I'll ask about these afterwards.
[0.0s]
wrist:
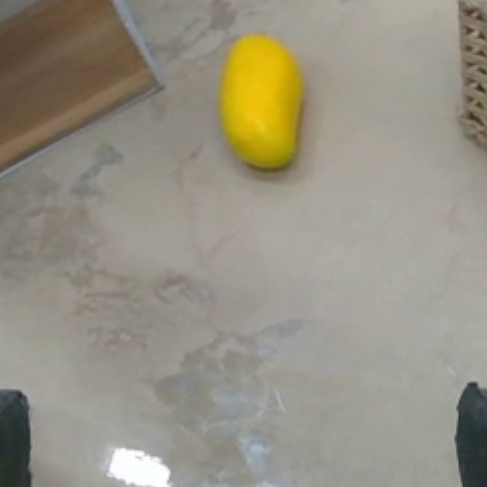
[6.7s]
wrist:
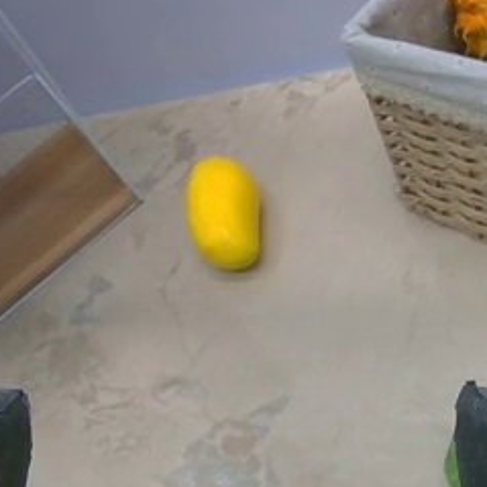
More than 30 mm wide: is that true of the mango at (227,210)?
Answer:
Yes
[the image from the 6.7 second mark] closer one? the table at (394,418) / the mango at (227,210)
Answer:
The table
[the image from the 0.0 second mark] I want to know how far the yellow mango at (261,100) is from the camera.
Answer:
603 mm
